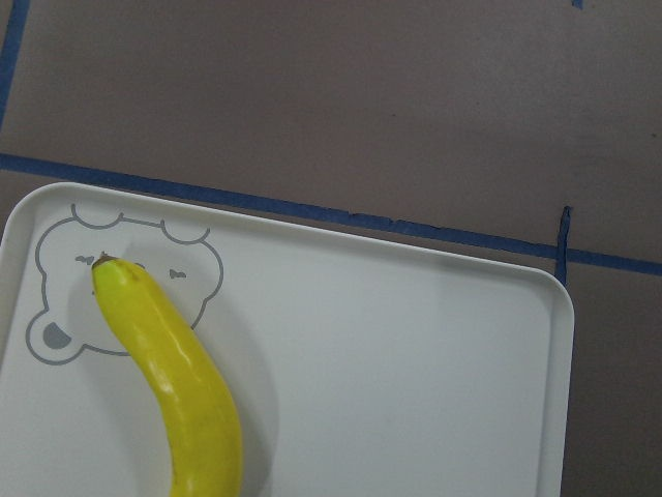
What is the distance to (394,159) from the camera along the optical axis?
0.35m

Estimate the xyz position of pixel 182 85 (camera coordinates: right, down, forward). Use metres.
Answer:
(-0.101, -0.113, 0.327)

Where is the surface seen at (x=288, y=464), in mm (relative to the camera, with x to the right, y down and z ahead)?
(-28, 138, 311)

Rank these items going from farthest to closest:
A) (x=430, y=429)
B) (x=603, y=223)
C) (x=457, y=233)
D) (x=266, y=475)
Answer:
(x=603, y=223), (x=457, y=233), (x=430, y=429), (x=266, y=475)

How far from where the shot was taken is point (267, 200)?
0.33 metres

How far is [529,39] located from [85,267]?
0.37 metres

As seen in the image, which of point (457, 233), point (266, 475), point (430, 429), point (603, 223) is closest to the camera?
point (266, 475)

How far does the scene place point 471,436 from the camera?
0.33m

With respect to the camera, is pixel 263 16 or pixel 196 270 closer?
pixel 196 270

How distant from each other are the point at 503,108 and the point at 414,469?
0.27m

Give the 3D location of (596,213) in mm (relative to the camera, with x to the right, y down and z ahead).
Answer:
(206, -29, 374)

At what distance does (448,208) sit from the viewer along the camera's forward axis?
1.156 feet

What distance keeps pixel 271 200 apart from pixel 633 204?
11.27 inches

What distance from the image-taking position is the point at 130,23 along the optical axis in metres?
0.33

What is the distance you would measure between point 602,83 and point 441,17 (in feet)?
0.47

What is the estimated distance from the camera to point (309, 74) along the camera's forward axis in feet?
1.13

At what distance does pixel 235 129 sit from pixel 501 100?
0.666ft

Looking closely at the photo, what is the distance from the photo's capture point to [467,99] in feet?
1.20

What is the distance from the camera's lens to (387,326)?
0.33 m

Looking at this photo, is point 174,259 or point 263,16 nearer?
point 174,259

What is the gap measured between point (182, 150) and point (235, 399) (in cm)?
16.7

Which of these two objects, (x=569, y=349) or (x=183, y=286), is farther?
(x=569, y=349)

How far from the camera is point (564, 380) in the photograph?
0.35 m
